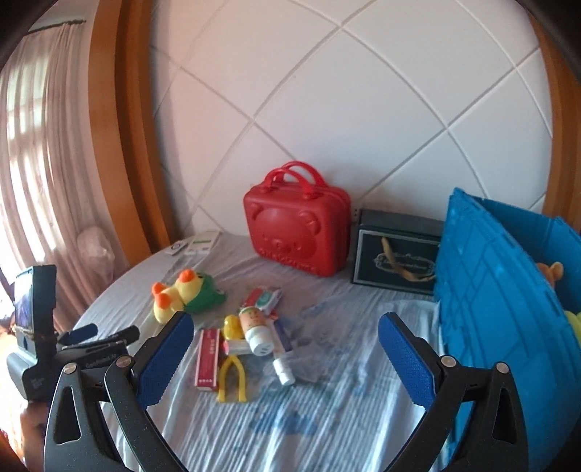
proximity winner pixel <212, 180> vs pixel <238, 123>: pixel <238, 123>
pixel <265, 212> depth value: 22.6 inches
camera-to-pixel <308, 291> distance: 22.5 inches
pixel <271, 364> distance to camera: 15.5 inches
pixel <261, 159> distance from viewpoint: 26.9 inches
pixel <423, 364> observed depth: 2.5 inches
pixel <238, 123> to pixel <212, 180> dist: 9.5 inches
